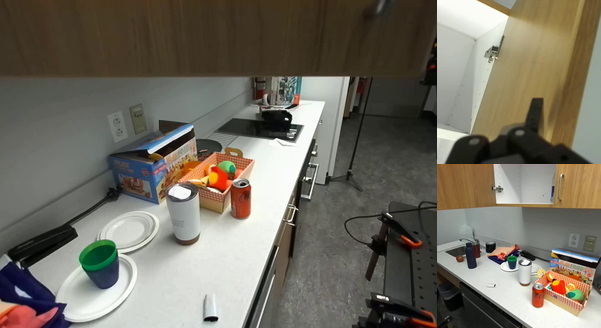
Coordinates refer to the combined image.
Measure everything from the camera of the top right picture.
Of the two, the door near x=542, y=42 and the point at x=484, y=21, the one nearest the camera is the door near x=542, y=42.
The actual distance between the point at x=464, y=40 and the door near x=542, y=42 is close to 70 cm.
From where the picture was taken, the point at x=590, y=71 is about 119 cm away.
